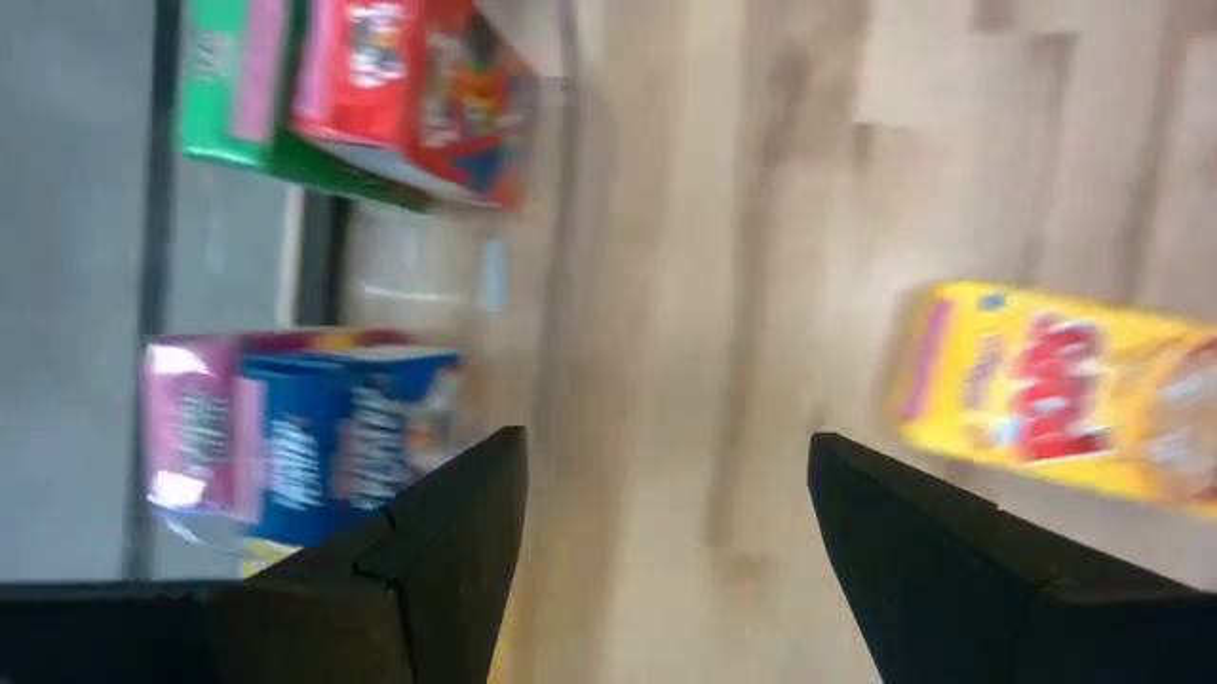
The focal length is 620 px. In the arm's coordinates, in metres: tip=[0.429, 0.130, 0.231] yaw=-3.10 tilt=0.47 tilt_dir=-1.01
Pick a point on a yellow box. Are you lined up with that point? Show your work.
Yellow box: pixel (1058, 386)
Going straight down, the gripper lands at: (738, 406)
Error right in the picture ≈ 0.130 m
Error up in the picture ≈ 0.010 m
Picture right, in the arm's axes = (cos(yaw), sin(yaw)) = (cos(-3.10), sin(-3.10)) = (-0.999, -0.042)
Picture up, in the arm's axes = (-sin(yaw), cos(yaw)) = (0.042, -0.999)
Move = error right · picture right + error up · picture up = 0.130 · (-0.999, -0.042) + 0.010 · (0.042, -0.999) = (-0.129, -0.015) m
New position = tip + move = (0.429, 0.130) + (-0.129, -0.015) = (0.300, 0.115) m
Length of the move = √((-0.129)² + (-0.015)²) = 0.130 m
Lined up (within 0.02 m)? 0.130 ≥ 0.02, so no
